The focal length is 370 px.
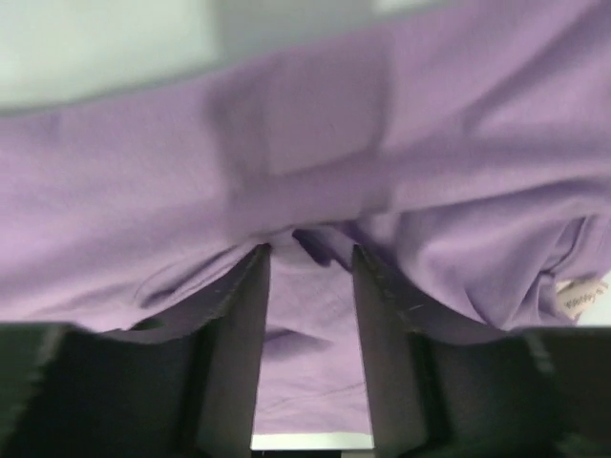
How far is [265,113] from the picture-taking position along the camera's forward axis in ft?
0.449

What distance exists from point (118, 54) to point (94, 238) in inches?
3.16

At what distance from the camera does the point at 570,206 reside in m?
0.156

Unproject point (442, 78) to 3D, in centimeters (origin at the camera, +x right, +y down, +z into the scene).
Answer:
(4.7, -5.4, 13.2)

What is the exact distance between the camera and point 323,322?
193 millimetres

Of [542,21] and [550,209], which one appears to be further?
[550,209]

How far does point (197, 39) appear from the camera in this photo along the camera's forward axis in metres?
0.123

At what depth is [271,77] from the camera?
5.12 inches

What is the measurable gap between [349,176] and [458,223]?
0.172 feet

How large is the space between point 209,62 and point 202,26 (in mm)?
11

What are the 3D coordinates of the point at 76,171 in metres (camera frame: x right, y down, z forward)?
(-0.092, -0.024, 0.146)

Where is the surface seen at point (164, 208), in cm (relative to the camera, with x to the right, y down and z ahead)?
(-6.1, -1.0, 15.6)

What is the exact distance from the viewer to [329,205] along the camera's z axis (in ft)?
0.510

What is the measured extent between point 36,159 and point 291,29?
0.110 meters

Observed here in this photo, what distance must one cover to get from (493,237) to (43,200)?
0.192 metres

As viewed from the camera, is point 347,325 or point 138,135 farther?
point 347,325

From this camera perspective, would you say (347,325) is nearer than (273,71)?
No

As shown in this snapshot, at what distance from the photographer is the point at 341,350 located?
0.206 metres

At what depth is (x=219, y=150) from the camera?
0.466 ft

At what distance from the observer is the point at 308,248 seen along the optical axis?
0.539ft

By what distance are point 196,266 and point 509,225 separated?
0.451 ft
